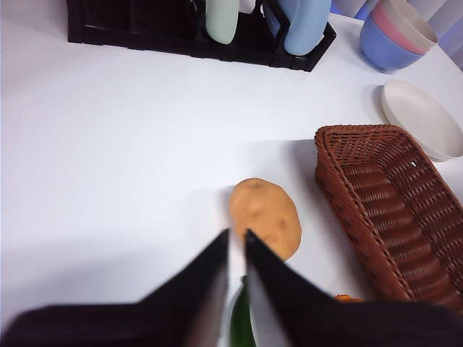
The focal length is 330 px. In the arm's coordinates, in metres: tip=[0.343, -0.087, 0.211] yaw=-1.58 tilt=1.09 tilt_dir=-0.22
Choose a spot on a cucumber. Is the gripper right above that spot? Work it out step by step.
Cucumber: at (241, 321)
Where the gripper would land: (236, 240)
Error right in the picture ~ 0.074 m
Error up in the picture ~ 0.022 m (measured in the arm's xy plane; from this camera angle, the point appears below the landing spot)
Picture right, in the arm's axes = (cos(yaw), sin(yaw)) = (cos(-1.58), sin(-1.58)) = (-0.009, -1.000)
Picture up, in the arm's axes = (-sin(yaw), cos(yaw)) = (1.000, -0.009)
Move = error right * picture right + error up * picture up = 0.074 * (-0.009, -1.000) + 0.022 * (1.000, -0.009) = (0.021, -0.074) m
Goal = tip + move = (0.343, -0.087) + (0.021, -0.074) = (0.364, -0.161) m
Length of the move = sqrt(0.021**2 + (-0.074)**2) = 0.077 m
Lined up (within 0.02 m)? 0.077 >= 0.02, so no
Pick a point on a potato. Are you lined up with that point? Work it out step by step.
Potato: at (265, 217)
Where the gripper would land: (236, 240)
Error right in the picture ~ 0.081 m
Error up in the picture ~ 0.105 m
Picture right, in the arm's axes = (cos(yaw), sin(yaw)) = (cos(-1.58), sin(-1.58)) = (-0.009, -1.000)
Picture up, in the arm's axes = (-sin(yaw), cos(yaw)) = (1.000, -0.009)
Move = error right * picture right + error up * picture up = 0.081 * (-0.009, -1.000) + 0.105 * (1.000, -0.009) = (0.104, -0.082) m
Goal = tip + move = (0.343, -0.087) + (0.104, -0.082) = (0.447, -0.169) m
Length of the move = sqrt(0.104**2 + (-0.082)**2) = 0.132 m
Lined up (within 0.02 m)? 0.132 >= 0.02, so no
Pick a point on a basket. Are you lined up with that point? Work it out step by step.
Basket: at (394, 209)
Where the gripper would land: (236, 240)
Error right in the picture ~ 0.289 m
Error up in the picture ~ 0.181 m
Picture right, in the arm's axes = (cos(yaw), sin(yaw)) = (cos(-1.58), sin(-1.58)) = (-0.009, -1.000)
Picture up, in the arm's axes = (-sin(yaw), cos(yaw)) = (1.000, -0.009)
Move = error right * picture right + error up * picture up = 0.289 * (-0.009, -1.000) + 0.181 * (1.000, -0.009) = (0.178, -0.291) m
Goal = tip + move = (0.343, -0.087) + (0.178, -0.291) = (0.521, -0.378) m
Length of the move = sqrt(0.178**2 + (-0.291)**2) = 0.341 m
Lined up (within 0.02 m)? 0.341 >= 0.02, so no
